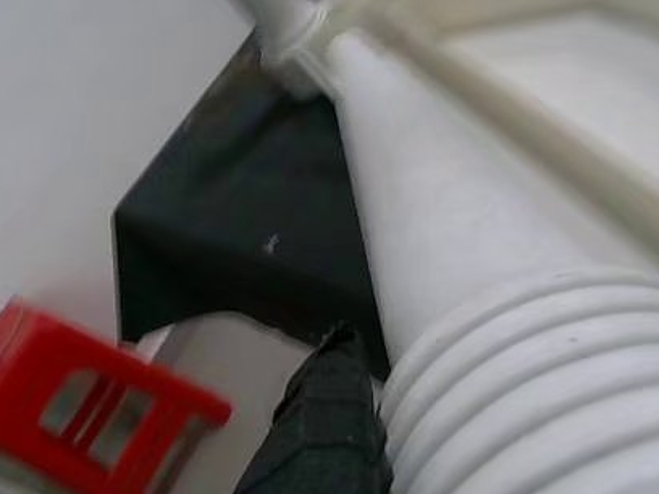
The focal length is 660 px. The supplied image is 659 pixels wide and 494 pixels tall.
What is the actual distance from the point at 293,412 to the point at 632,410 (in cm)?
3.7

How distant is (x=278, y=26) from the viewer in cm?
39.8

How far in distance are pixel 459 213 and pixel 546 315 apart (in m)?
0.04

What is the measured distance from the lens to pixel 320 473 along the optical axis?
0.07m

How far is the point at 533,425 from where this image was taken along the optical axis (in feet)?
0.22

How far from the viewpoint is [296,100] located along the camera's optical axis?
44.5cm

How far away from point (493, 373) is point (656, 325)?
0.02 m

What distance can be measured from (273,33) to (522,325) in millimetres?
357

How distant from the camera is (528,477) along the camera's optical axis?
0.06 m

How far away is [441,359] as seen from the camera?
0.08 metres

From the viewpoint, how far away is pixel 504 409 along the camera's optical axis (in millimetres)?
71

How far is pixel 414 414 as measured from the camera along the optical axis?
7.5 centimetres

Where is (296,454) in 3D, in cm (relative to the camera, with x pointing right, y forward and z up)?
(-0.4, 7.0, -2.2)

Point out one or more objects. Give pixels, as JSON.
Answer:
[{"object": "red stool", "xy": [83, 410]}]

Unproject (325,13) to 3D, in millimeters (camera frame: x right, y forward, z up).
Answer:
(-2, 395, 138)
